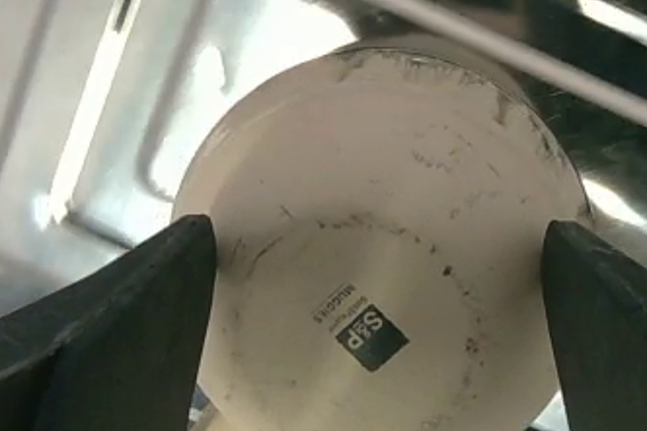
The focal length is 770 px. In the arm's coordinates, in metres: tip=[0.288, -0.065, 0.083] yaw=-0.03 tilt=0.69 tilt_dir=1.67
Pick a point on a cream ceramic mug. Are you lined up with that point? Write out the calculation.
Cream ceramic mug: at (382, 190)
Going straight down, the gripper lands at: (378, 234)
Gap right in the picture ~ 0.002 m
Gap up in the picture ~ 0.011 m
Picture right, in the arm's axes = (cos(yaw), sin(yaw)) = (cos(-0.03), sin(-0.03)) = (1.000, -0.030)
Picture up, in the arm's axes = (-sin(yaw), cos(yaw)) = (0.030, 1.000)
Move = gap right * picture right + gap up * picture up = 0.002 * (1.000, -0.030) + 0.011 * (0.030, 1.000) = (0.002, 0.011) m
Goal = tip + move = (0.288, -0.065) + (0.002, 0.011) = (0.290, -0.054) m
Distance to move = sqrt(0.002**2 + 0.011**2) = 0.011 m
Lined up (within 0.02 m)? 0.011 < 0.02, so yes
